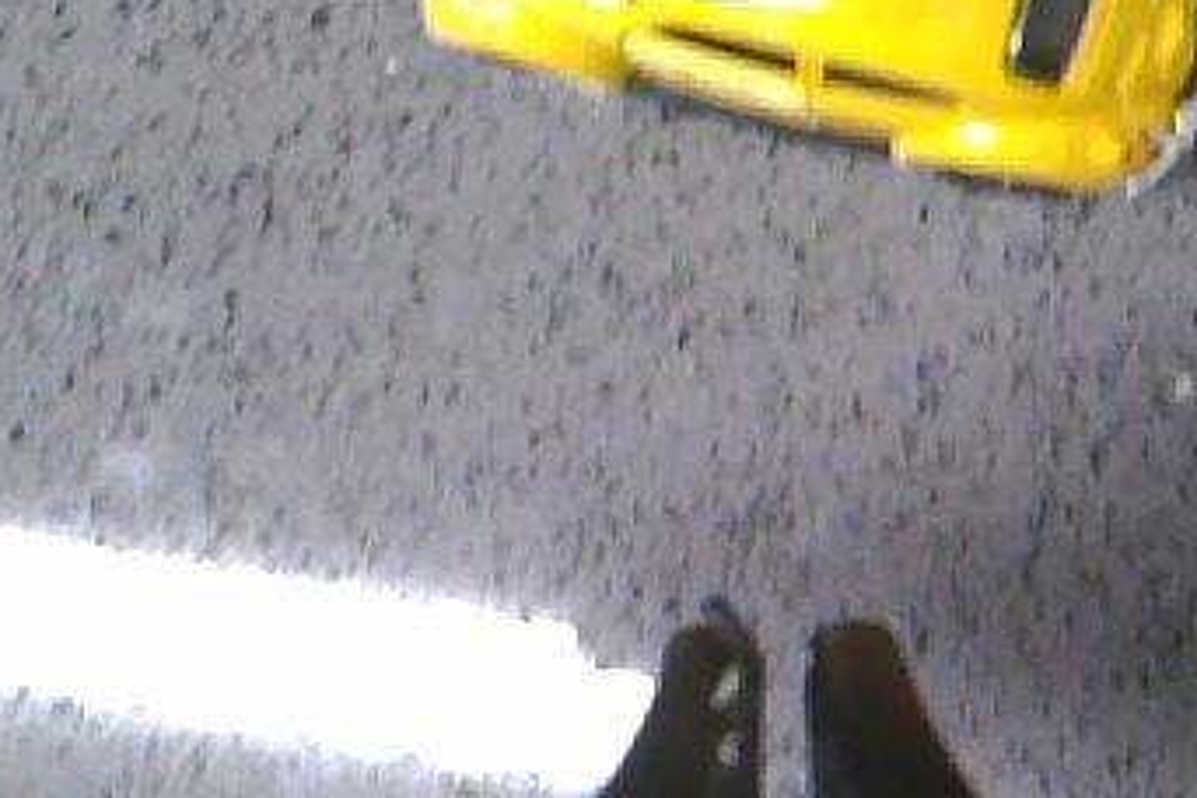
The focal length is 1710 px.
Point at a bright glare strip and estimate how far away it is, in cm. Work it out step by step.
Location: (162, 638)
Edge pixels: (189, 727), (216, 565)
Apparent span = sqrt((216 - 189)^2 + (727 - 565)^2) = 164 px
Actual span: about 2.3 cm
Distance = focal length * actual span / apparent span = 1710 * 2.3 / 164 = 24.0 cm
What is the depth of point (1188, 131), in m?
0.226
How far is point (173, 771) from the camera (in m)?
0.243
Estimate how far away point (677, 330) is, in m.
0.242
